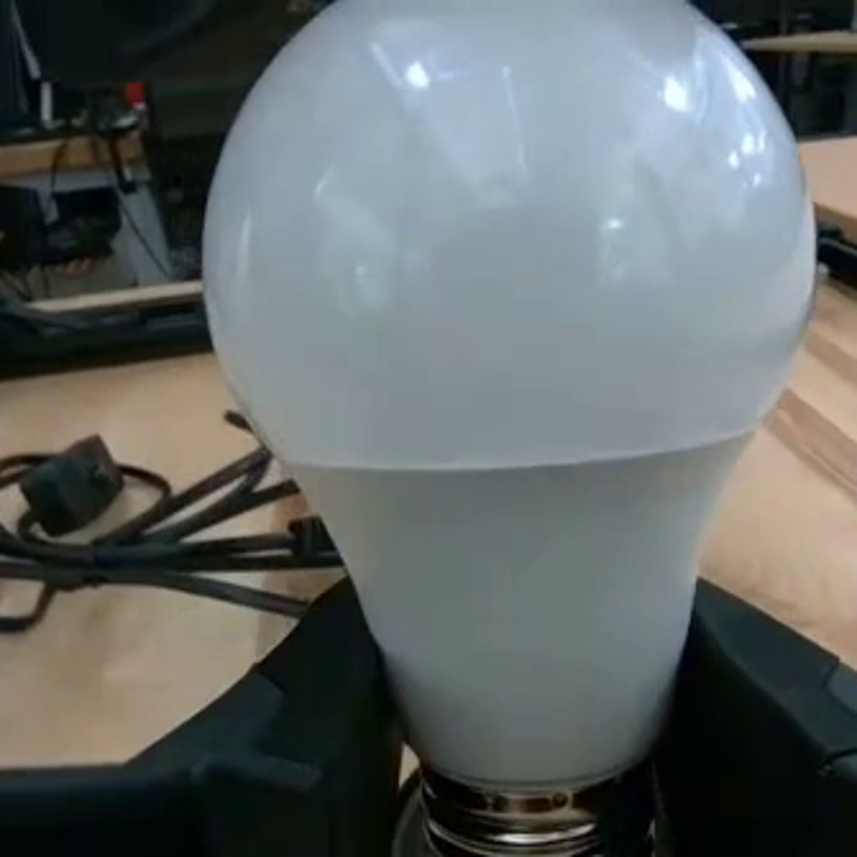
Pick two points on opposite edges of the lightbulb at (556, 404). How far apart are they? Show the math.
Actual span: about 4.7 cm
Opposite edges: (241, 404), (768, 404)
Span in pixels = 768 - 241 = 527 px
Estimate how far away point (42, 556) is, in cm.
25.3
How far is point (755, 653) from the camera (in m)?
0.078
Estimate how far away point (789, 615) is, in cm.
24.0
